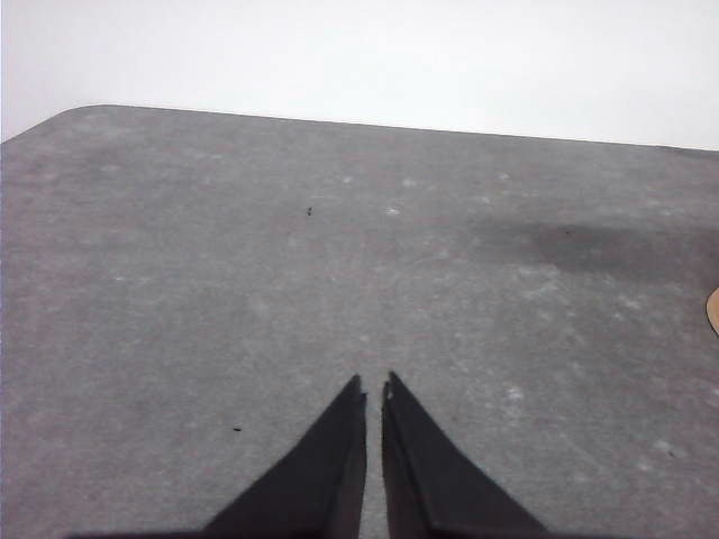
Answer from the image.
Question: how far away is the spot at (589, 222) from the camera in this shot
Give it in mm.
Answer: 490

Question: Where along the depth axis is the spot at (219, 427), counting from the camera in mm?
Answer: 256

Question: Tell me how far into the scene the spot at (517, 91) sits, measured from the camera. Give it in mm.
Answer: 672

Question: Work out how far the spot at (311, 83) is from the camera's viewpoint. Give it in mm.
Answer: 670

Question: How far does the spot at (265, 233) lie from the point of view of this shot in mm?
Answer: 425

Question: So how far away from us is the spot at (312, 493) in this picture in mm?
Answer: 77

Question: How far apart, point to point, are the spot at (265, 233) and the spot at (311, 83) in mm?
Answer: 324

